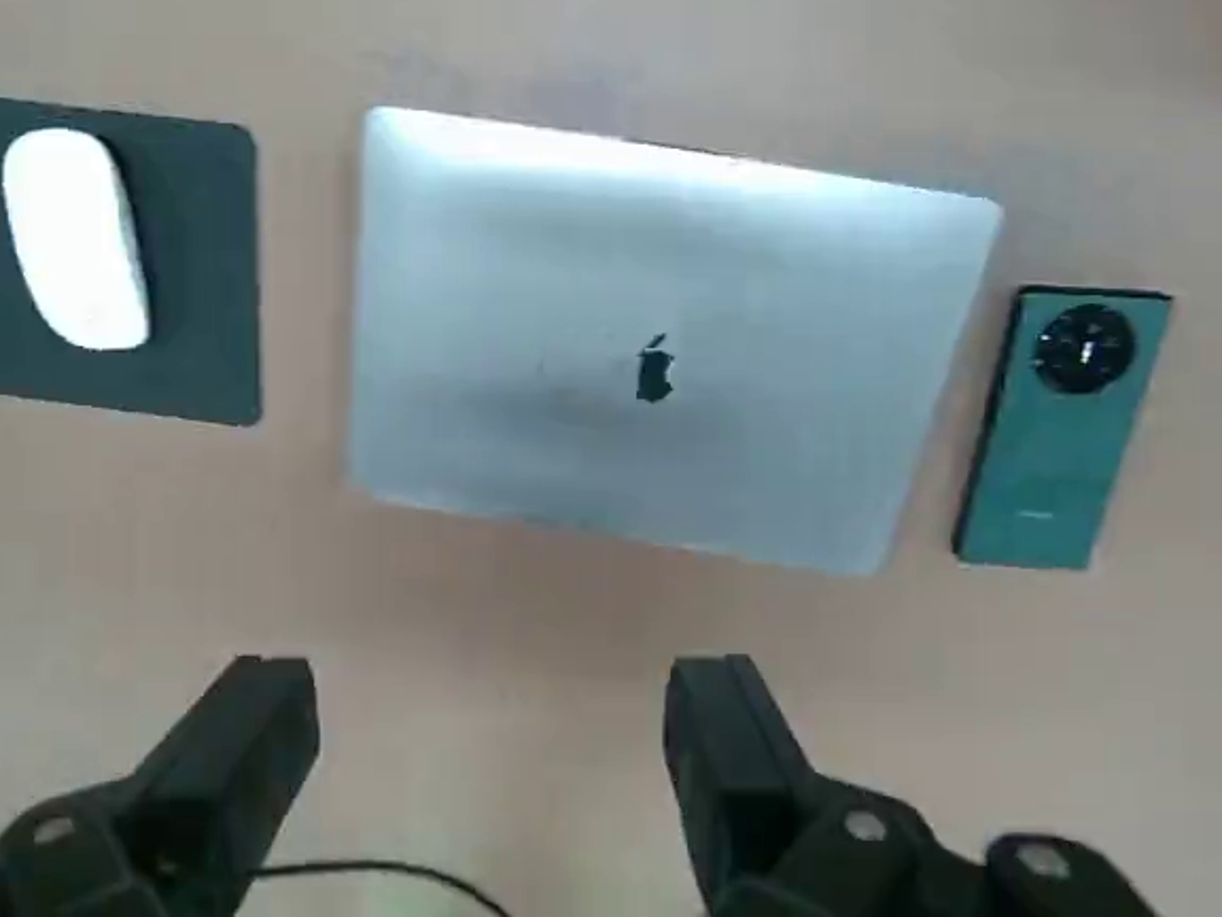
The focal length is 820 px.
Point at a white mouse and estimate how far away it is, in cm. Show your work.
Position in the image: (68, 211)
Edges: (52, 129), (96, 349)
Size in pixels = sqrt((96 - 52)^2 + (349 - 129)^2) = 224 px
Real size ≈ 11.6 cm
Depth = focal length * real size / size in pixels = 820 * 11.6 / 224 = 42.5 cm
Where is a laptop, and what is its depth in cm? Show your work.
Position in the image: (662, 344)
Edges: (356, 296), (941, 390)
Size in pixels = sqrt((941 - 356)^2 + (390 - 296)^2) = 593 px
Real size ≈ 30.9 cm
Depth = focal length * real size / size in pixels = 820 * 30.9 / 593 = 42.7 cm
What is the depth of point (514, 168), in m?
0.40
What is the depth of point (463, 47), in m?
0.39
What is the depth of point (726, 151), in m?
0.40
